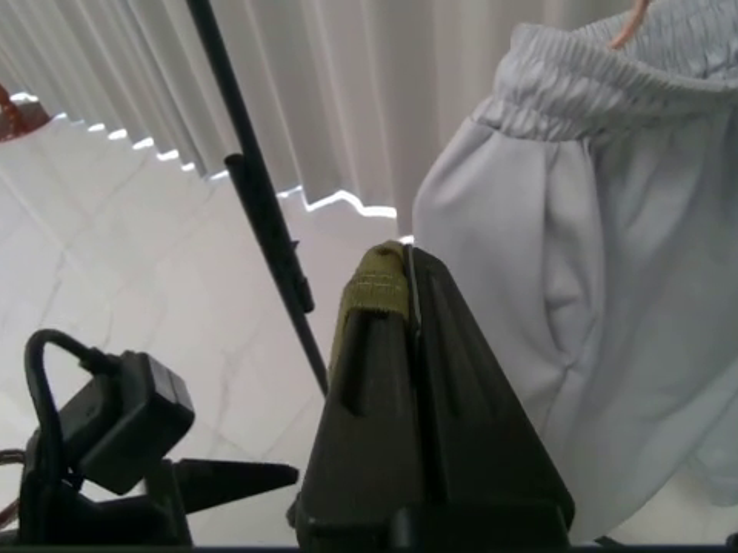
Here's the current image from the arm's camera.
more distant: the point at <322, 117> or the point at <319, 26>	The point at <322, 117>
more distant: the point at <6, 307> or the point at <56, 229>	The point at <56, 229>
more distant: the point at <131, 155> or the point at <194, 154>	The point at <131, 155>
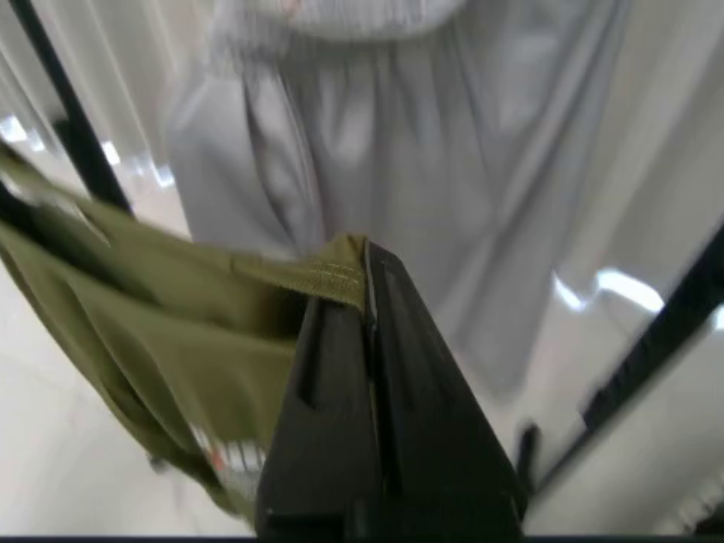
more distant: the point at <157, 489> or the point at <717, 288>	The point at <157, 489>
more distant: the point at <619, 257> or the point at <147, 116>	The point at <147, 116>
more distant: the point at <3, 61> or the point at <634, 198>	The point at <3, 61>
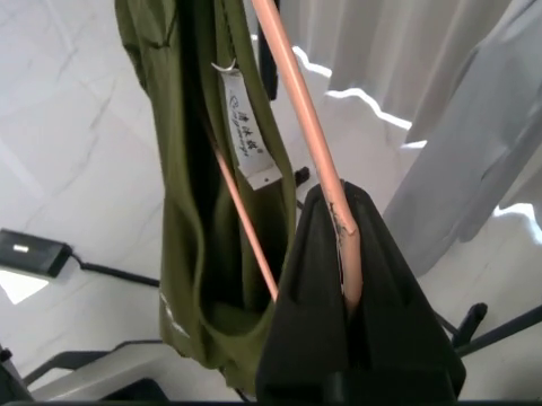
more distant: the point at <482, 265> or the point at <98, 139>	The point at <98, 139>
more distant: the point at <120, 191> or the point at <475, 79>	The point at <120, 191>
